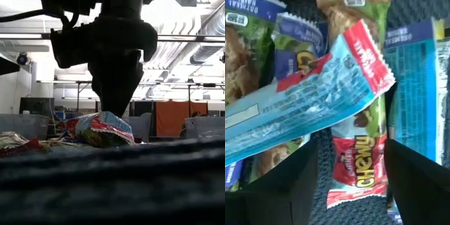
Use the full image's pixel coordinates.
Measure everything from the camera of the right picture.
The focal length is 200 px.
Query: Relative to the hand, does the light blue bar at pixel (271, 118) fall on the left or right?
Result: left
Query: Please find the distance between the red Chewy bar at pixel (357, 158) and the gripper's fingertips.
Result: 0.3 inches
